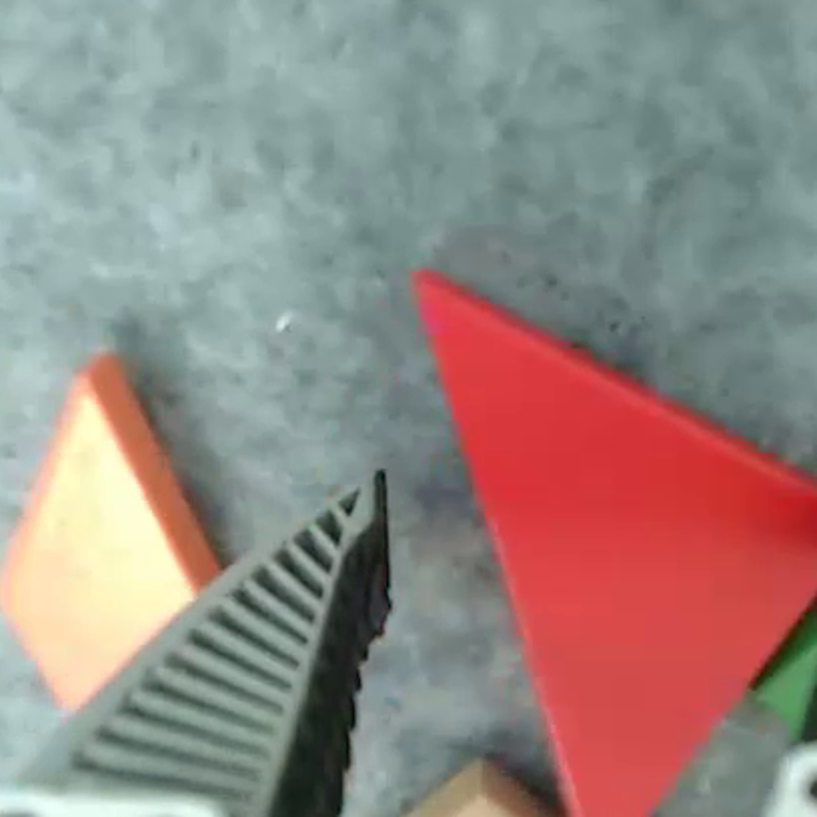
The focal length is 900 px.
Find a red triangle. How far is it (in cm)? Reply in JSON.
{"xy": [665, 553], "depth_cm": 11.8}
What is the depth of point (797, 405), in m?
0.121
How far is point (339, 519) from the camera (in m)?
0.108
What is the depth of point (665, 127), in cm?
10.8
